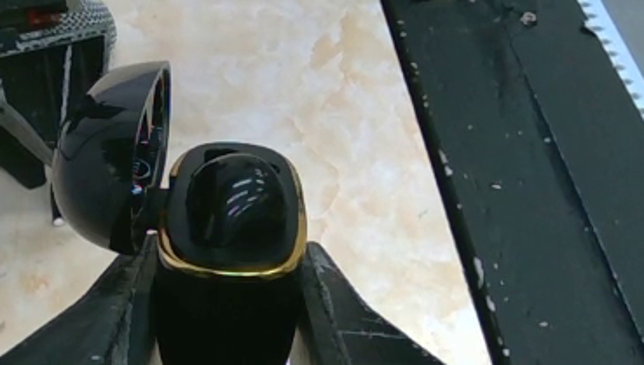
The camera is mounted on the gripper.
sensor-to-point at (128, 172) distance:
11.7 centimetres
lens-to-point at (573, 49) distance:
46.2 centimetres
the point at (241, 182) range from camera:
11.3 centimetres
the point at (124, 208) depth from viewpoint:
11.5 centimetres
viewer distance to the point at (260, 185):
11.3 centimetres
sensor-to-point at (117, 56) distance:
43.9 centimetres
